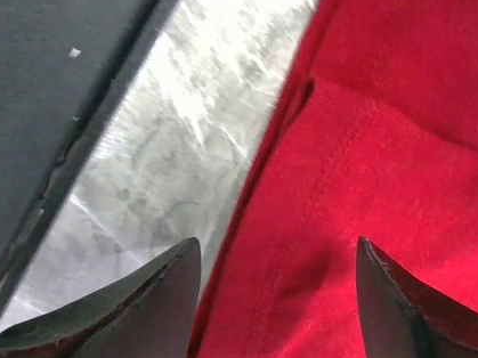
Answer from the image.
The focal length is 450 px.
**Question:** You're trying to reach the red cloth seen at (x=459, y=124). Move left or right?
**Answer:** Right

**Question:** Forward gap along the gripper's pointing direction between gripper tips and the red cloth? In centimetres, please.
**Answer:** Approximately 4.5 cm

